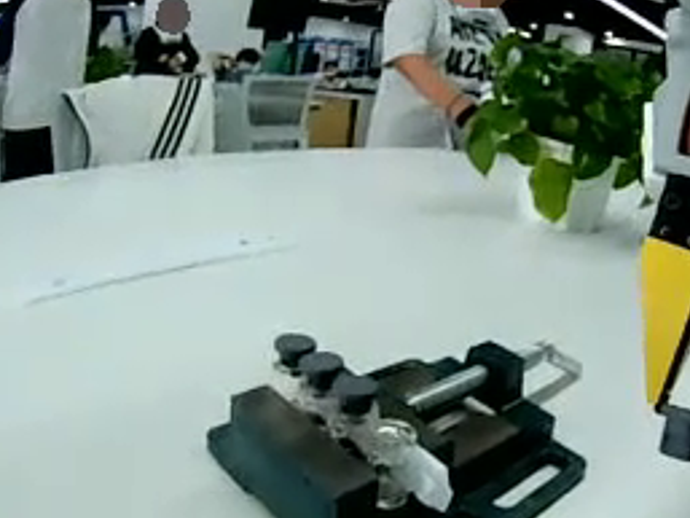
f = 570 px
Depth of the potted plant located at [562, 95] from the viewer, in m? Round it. 0.71 m
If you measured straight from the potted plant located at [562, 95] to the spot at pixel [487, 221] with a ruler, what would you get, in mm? 213 mm
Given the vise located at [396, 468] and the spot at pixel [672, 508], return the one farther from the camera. the spot at pixel [672, 508]
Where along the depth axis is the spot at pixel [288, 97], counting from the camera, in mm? 3109 mm
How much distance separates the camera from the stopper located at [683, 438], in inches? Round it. 5 in
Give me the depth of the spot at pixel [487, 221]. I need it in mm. 799 mm
